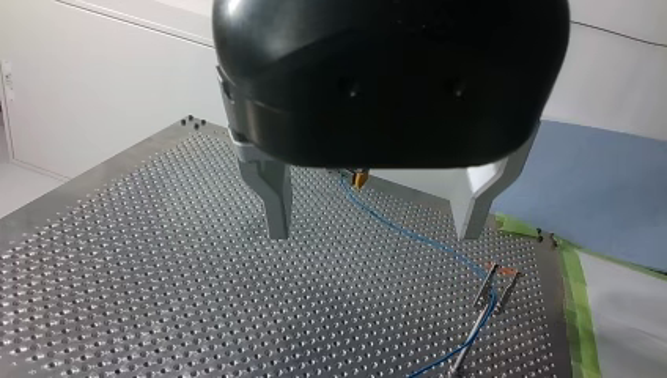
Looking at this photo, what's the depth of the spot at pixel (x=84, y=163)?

71.9 in

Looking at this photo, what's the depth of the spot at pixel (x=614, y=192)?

44.1 in

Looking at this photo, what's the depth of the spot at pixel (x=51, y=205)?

27.3 in

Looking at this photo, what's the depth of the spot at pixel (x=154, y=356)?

20.4 in

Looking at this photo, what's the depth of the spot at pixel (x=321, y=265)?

28.2 in

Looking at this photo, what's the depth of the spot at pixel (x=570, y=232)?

39.9 in

